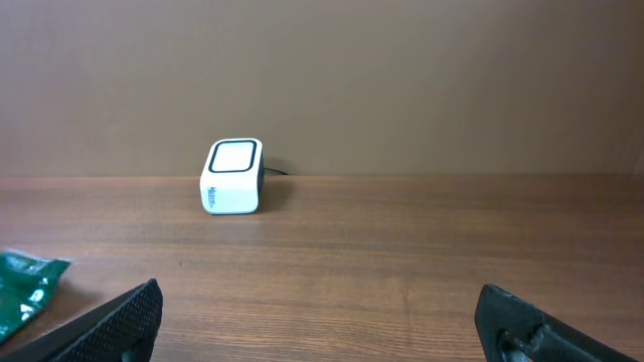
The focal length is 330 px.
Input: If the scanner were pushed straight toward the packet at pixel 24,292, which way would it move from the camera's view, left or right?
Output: left
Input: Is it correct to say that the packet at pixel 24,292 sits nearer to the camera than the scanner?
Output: yes
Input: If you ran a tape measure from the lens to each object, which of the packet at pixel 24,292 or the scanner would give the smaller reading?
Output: the packet
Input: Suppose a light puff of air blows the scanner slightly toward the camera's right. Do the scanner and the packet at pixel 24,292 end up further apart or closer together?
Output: further apart
